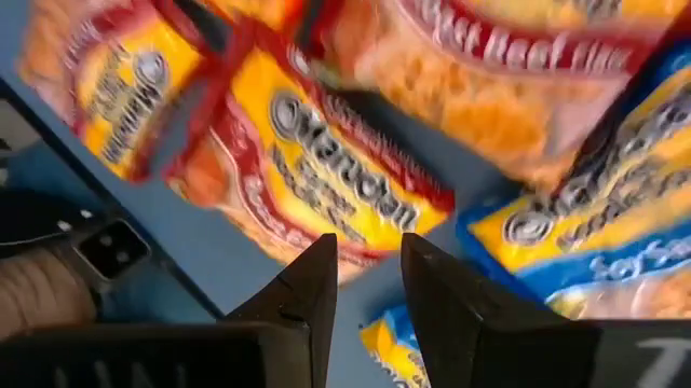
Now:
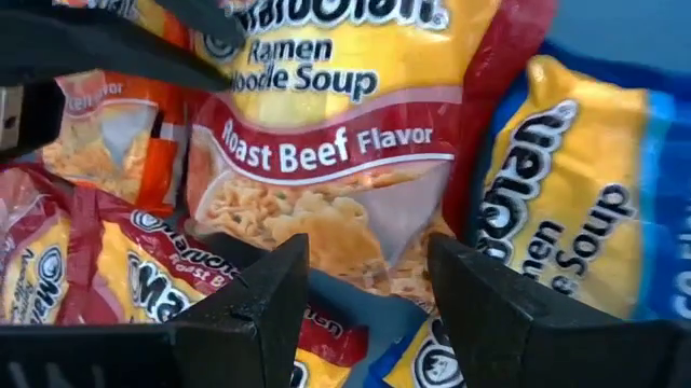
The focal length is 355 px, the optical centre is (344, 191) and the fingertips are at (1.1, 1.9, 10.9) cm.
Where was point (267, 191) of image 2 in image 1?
[458, 68]
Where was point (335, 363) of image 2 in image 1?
[437, 210]
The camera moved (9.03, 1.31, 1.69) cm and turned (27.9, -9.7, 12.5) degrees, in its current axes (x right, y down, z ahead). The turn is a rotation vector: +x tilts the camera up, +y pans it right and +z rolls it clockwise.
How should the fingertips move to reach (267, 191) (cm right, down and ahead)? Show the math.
In image 1: (458, 68)
Lens distortion: small
Corrected for the turn = (458, 68) rotated by (-27.9, 9.7, -12.5) degrees = (508, 214)
Parallax in x = 508 − 267 = 241 px
Pixels from centre = 508 − 344 = 164 px
Depth = (focal length × move right − pixels from centre × move ahead) / parallax = (355 × 9.03 − 164 × 1.69) / 241 = (3205.65 − 277.16) / 241 = 2928.49 / 241 = 12.2 cm
Right of the camera = (x − centre x) × depth / focal length = (267 − 344) × 12.2 / 355 = -2.6 cm
Down from the camera = (y − centre y) × depth / focal length = (191 − 191) × 12.2 / 355 = 0.0 cm
Offset = (right, down, depth) − fingertips = (-2.6, 0.0, 12.2) − (1.1, 1.9, 10.9) = (-3.7, -1.9, 1.3) cm
If I closed now, would that point be between the fingertips? no
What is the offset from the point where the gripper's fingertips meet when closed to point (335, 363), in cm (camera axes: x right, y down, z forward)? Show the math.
In image 1: (437, 210)
Lens distortion: small
Corrected for the turn = (437, 210) rotated by (-27.9, 9.7, -12.5) degrees = (550, 376)
Parallax in x = 550 − 335 = 215 px
Pixels from centre = 550 − 344 = 206 px
Depth = (focal length × move right − pixels from centre × move ahead) / parallax = (355 × 9.03 − 206 × 1.69) / 215 = (3205.65 − 348.14) / 215 = 2857.51 / 215 = 13.3 cm
Right of the camera = (x − centre x) × depth / focal length = (335 − 344) × 13.3 / 355 = -0.3 cm
Down from the camera = (y − centre y) × depth / focal length = (363 − 191) × 13.3 / 355 = 6.4 cm
Offset = (right, down, depth) − fingertips = (-0.3, 6.4, 13.3) − (1.1, 1.9, 10.9) = (-1.4, 4.5, 2.4) cm
If I closed now, would that point be between the fingertips? no
